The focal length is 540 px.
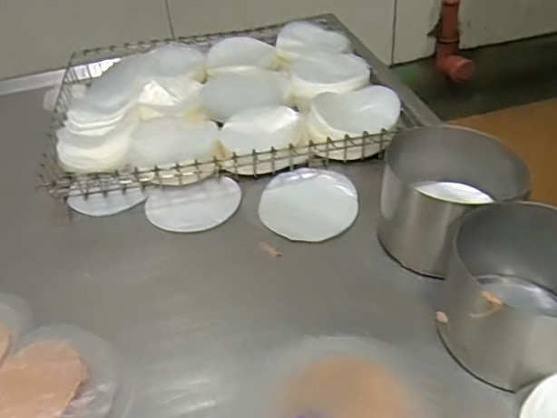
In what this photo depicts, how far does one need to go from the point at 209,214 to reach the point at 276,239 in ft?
0.331

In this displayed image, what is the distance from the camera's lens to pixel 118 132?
30.41 inches

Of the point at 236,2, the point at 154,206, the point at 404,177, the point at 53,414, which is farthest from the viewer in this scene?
the point at 236,2

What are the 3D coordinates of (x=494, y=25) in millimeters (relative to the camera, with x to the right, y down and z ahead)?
(950, -802, 2374)

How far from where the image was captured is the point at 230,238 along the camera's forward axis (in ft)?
2.165

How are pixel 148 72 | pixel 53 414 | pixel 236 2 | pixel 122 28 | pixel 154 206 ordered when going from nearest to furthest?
pixel 53 414 → pixel 154 206 → pixel 148 72 → pixel 122 28 → pixel 236 2

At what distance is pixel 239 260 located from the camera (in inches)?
24.84

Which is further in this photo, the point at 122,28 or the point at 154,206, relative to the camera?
the point at 122,28

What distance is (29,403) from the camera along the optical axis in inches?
18.83

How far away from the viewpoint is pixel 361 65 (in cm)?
87.6

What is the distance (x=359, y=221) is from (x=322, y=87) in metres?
0.279

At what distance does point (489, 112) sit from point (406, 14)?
604 millimetres

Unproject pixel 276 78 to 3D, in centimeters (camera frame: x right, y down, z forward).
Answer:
(-0.4, -21.9, 91.1)

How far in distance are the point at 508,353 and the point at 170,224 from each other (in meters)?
0.413

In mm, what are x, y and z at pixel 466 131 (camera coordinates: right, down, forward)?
(205, -84, 588)

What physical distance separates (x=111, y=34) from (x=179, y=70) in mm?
1288

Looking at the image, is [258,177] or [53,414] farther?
[258,177]

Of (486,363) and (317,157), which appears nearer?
(486,363)

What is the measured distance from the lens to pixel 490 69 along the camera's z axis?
7.751 feet

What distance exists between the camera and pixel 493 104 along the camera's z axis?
2.422 metres

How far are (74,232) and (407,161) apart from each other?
43.8 cm

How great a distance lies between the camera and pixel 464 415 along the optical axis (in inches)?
18.35

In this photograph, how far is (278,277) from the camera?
0.609 meters
